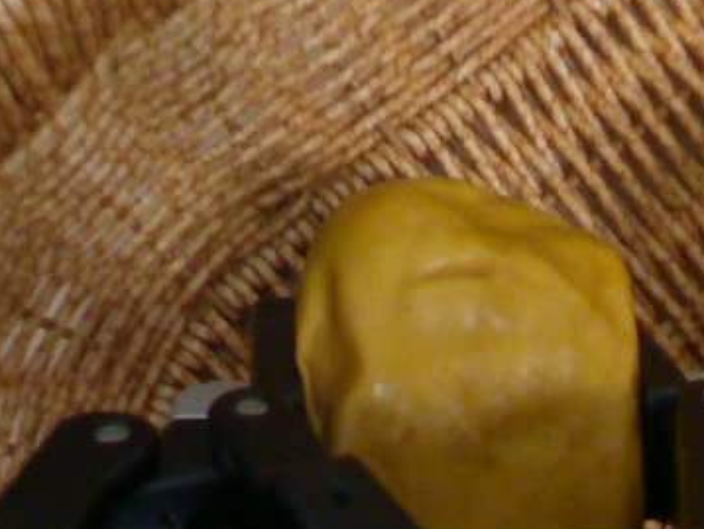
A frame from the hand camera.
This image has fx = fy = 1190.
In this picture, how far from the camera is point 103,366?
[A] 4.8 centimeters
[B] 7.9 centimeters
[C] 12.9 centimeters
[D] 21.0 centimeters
[D] 21.0 centimeters
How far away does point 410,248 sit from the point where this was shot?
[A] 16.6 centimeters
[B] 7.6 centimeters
[A] 16.6 centimeters
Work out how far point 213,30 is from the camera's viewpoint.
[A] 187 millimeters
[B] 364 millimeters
[A] 187 millimeters
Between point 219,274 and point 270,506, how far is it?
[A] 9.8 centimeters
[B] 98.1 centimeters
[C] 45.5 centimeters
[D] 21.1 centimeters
[A] 9.8 centimeters
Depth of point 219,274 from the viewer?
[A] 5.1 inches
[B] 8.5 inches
[B] 8.5 inches
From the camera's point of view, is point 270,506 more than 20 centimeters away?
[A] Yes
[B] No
[B] No
